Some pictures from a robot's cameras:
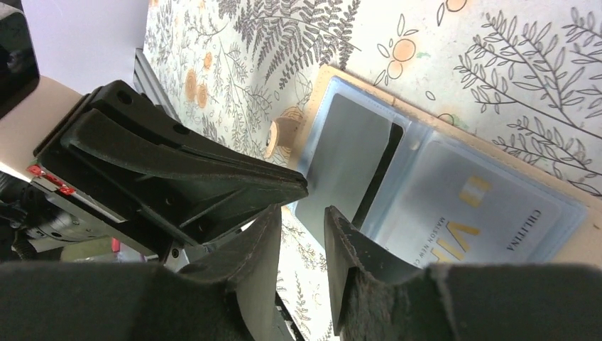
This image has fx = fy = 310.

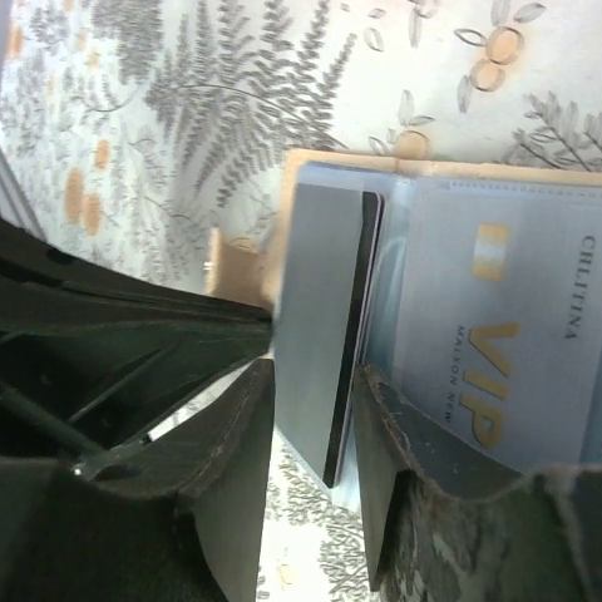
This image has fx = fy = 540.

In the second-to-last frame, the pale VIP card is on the right.
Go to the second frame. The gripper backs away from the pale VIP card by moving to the left.
